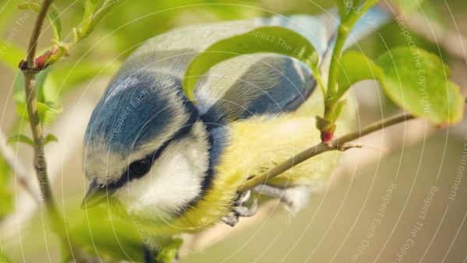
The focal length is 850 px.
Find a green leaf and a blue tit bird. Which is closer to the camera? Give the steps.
Green leaf: at (251, 47), depth ≈ 18.3 cm
Blue tit bird: at (209, 130), depth ≈ 20.8 cm
Compare the depths: 18.3 < 20.8
Closer: green leaf
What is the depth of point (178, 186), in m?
0.205
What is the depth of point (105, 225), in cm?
20.0
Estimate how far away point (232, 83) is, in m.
0.212
